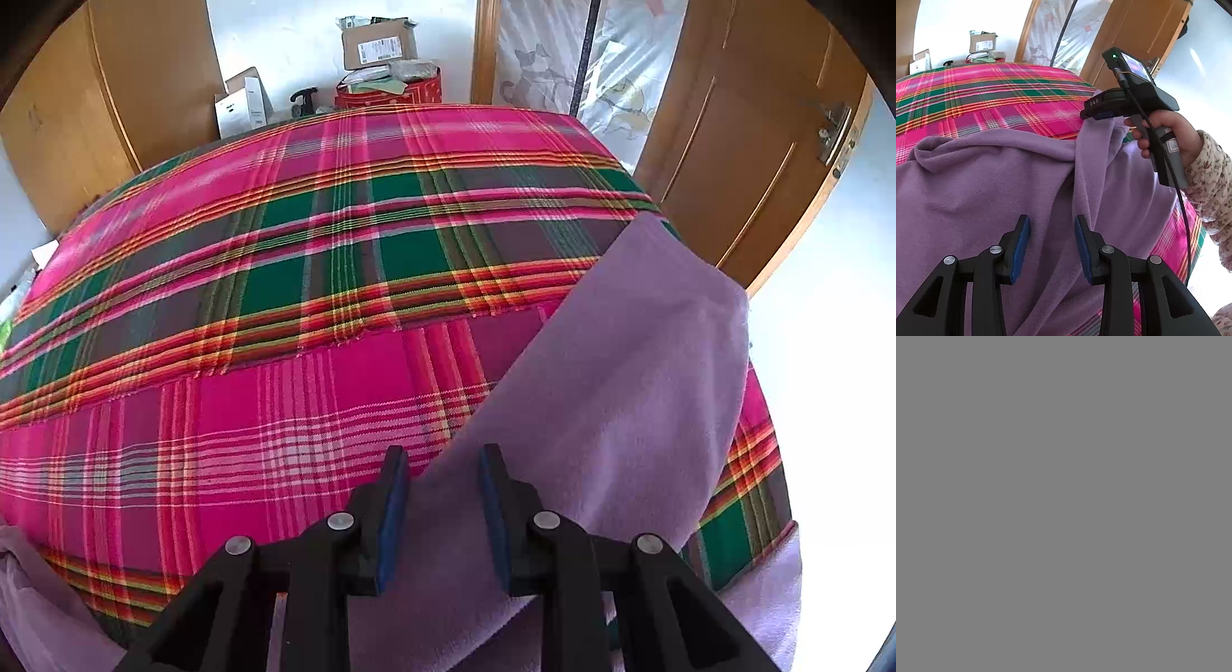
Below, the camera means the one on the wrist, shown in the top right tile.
Is it the spot at pixel (1189, 165) or the purple fleece garment @ (964, 207) that's farther from the camera? Answer in a sentence.
In this photo, of the spot at pixel (1189, 165) and the purple fleece garment @ (964, 207), the more distant one is the spot at pixel (1189, 165).
Is it the spot at pixel (970, 262) or the spot at pixel (1155, 145) that's farther from the camera? Answer in a sentence.
In this photo, of the spot at pixel (970, 262) and the spot at pixel (1155, 145), the more distant one is the spot at pixel (1155, 145).
Is it the spot at pixel (1095, 106) or the spot at pixel (966, 263) that's farther from the camera? Answer in a sentence.
In this photo, of the spot at pixel (1095, 106) and the spot at pixel (966, 263), the more distant one is the spot at pixel (1095, 106).
Is it the spot at pixel (1119, 255) or the spot at pixel (996, 155) that's farther from the camera? Answer in a sentence.
In this photo, of the spot at pixel (1119, 255) and the spot at pixel (996, 155), the more distant one is the spot at pixel (996, 155).
